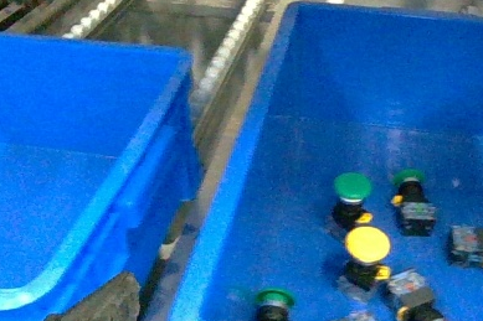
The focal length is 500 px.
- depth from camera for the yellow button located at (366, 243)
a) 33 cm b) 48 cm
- b
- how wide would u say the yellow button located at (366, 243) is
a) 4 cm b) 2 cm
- a
